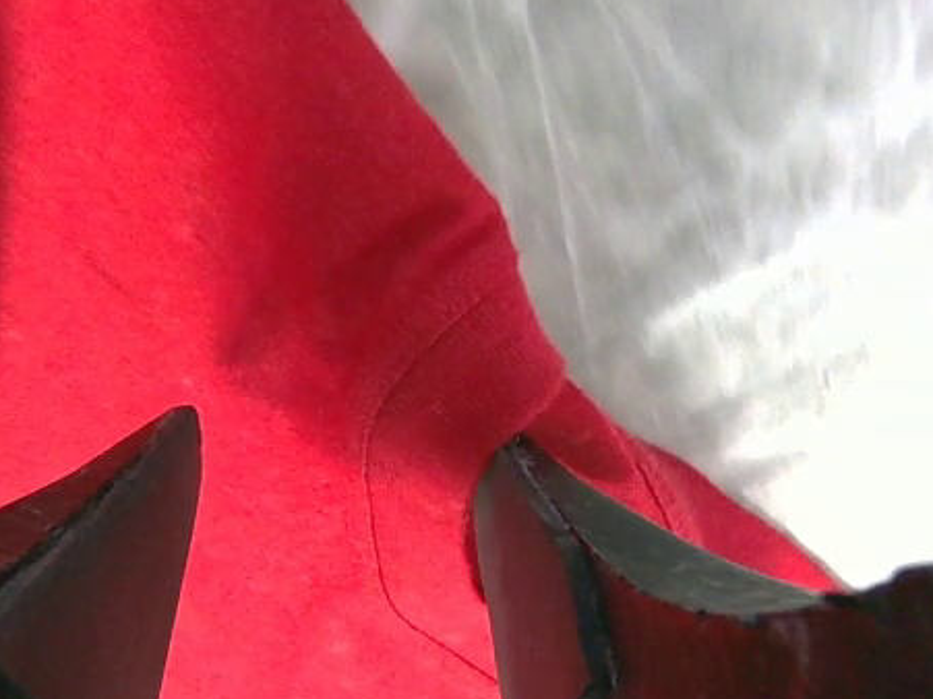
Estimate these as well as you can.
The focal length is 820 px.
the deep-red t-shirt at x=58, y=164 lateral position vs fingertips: Left 5 cm
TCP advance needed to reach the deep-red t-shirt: 3 cm
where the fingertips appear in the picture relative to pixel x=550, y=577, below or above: Above
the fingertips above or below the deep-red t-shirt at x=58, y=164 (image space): Below
